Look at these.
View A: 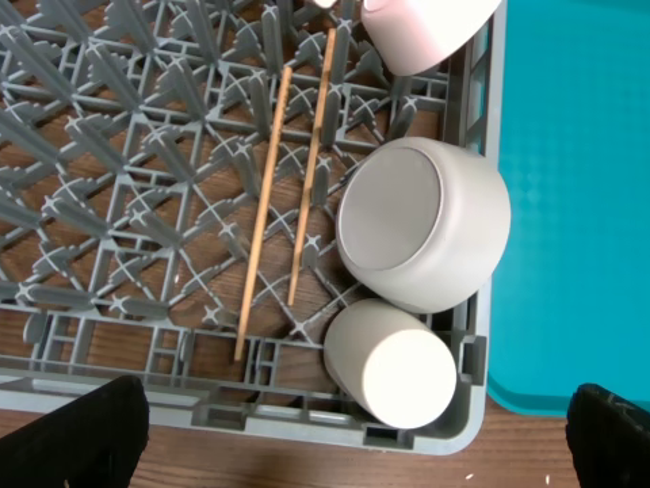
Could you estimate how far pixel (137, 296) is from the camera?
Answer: 337 millimetres
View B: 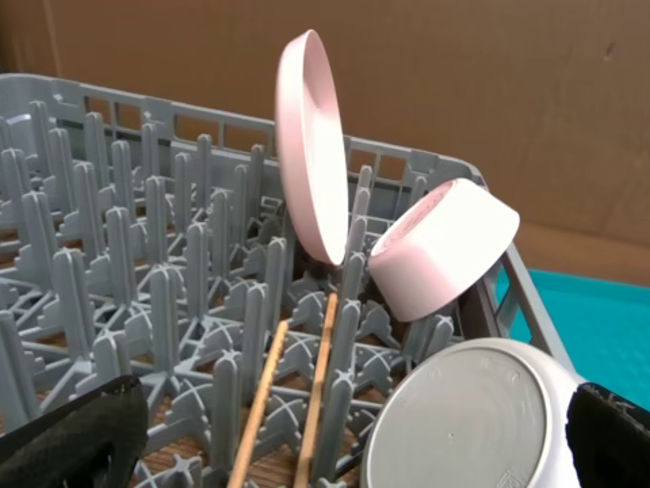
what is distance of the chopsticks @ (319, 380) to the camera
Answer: 281 millimetres
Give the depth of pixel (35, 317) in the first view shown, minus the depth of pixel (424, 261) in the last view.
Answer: 43 millimetres
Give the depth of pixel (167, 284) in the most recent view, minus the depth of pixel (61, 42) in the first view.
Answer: -133 millimetres
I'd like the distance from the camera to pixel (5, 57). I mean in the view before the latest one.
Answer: 362 millimetres
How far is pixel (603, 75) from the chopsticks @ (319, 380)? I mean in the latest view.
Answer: 491 millimetres
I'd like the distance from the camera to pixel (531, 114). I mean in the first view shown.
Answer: 397 millimetres
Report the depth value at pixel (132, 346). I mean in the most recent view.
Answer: 289 millimetres
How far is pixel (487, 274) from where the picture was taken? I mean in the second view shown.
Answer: 329 millimetres
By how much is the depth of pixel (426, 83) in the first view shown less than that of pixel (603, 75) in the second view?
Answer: 114 millimetres
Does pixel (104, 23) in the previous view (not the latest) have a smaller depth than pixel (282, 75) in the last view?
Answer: No
